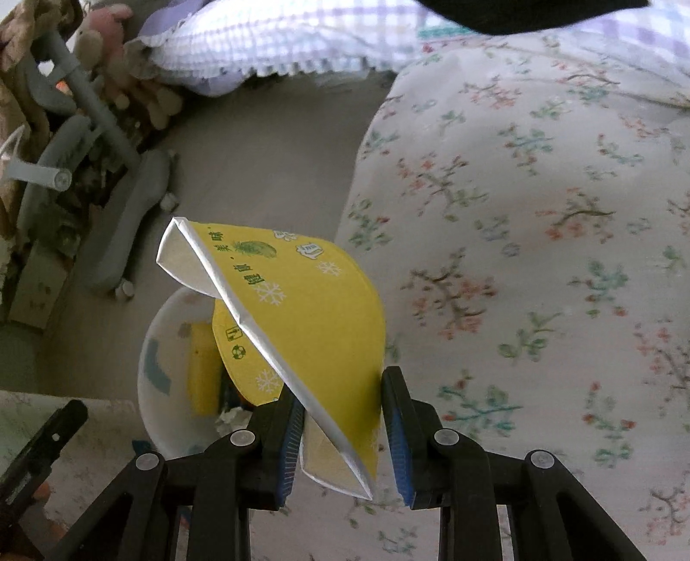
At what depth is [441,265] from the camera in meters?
0.192

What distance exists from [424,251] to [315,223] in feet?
1.596

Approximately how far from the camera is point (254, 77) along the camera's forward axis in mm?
958

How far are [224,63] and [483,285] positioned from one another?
0.847 metres

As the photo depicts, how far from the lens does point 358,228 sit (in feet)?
0.762

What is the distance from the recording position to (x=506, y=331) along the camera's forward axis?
164mm

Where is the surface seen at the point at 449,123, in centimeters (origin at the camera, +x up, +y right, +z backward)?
(14.1, 8.6, -23.3)

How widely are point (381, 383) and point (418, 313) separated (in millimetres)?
95

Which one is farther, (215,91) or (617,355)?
(215,91)

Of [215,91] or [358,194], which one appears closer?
[358,194]

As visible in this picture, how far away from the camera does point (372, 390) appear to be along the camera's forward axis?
97 millimetres

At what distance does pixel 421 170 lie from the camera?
227 millimetres

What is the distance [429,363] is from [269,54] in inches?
25.99

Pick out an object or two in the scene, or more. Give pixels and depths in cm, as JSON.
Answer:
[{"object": "flattened yellow paper bowl", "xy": [302, 311], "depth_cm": 9.3}]

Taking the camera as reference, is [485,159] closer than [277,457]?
No

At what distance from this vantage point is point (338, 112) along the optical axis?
78.1cm

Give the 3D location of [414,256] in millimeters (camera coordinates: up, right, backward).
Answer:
(23, 43, -204)

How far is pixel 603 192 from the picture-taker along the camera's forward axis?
0.534ft
